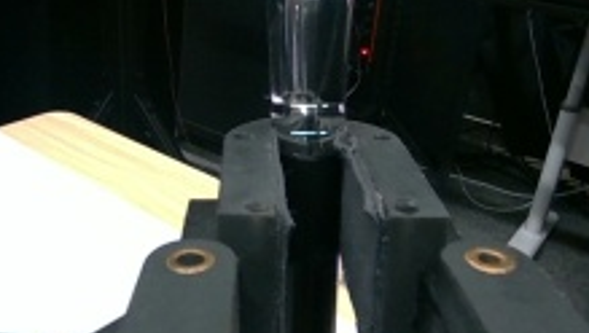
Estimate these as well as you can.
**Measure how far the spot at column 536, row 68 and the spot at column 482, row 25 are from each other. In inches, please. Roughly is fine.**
It's about 8in.

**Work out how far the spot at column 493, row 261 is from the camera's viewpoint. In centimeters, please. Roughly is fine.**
Its depth is about 7cm.

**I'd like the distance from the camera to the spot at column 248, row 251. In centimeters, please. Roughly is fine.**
Roughly 7cm from the viewpoint.

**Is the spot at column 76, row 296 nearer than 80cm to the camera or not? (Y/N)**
Y.

